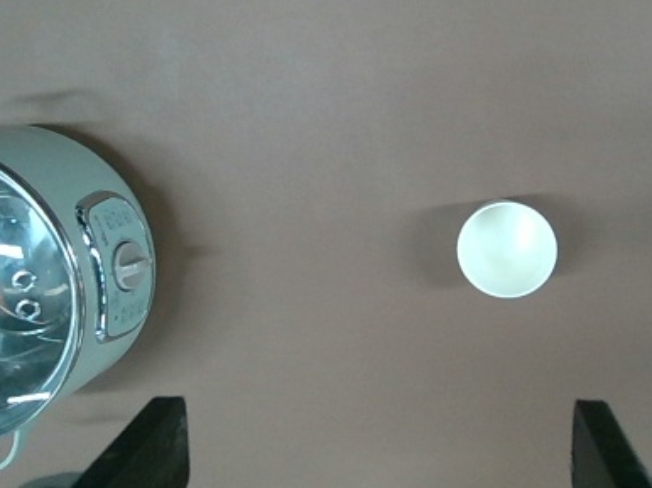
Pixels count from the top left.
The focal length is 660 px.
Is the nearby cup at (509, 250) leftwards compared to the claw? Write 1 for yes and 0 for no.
0

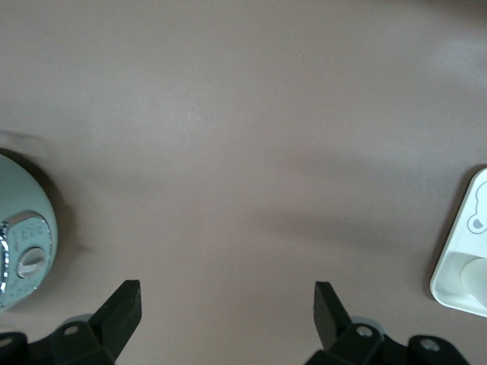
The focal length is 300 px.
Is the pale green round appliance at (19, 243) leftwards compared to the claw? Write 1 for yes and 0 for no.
1

